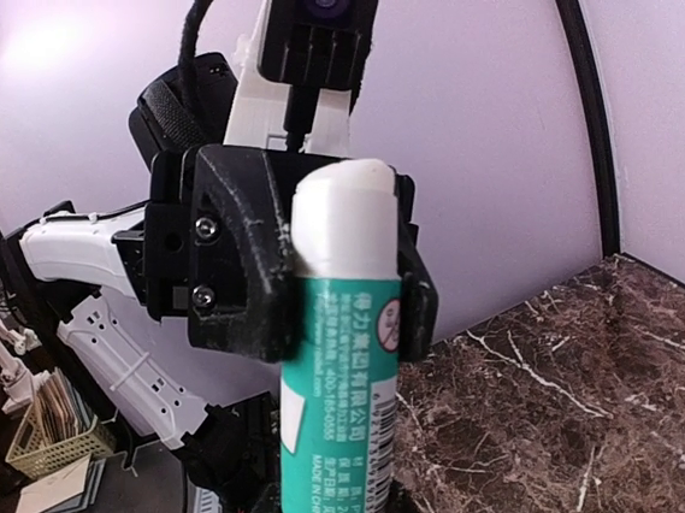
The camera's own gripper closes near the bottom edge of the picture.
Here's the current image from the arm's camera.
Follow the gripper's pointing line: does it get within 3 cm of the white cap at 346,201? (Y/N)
N
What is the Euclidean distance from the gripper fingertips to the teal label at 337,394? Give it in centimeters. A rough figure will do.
around 4 cm
